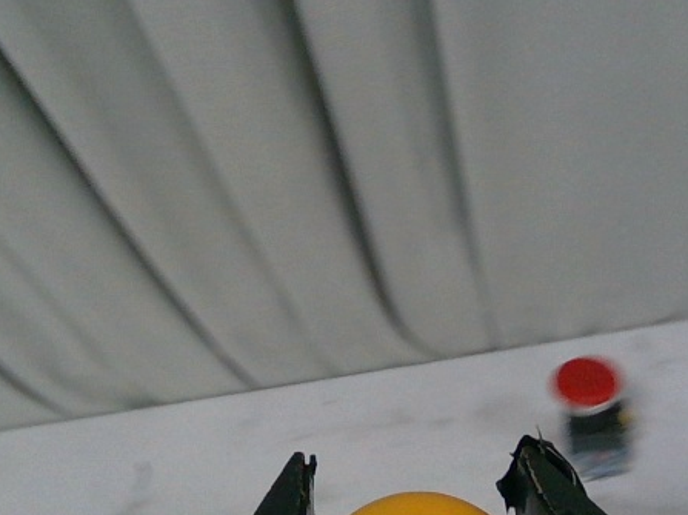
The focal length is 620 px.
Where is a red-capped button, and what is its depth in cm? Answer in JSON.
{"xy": [588, 380], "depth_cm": 35.1}
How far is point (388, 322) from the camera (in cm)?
47.5
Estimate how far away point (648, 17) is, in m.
0.297
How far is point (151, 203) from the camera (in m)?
0.405
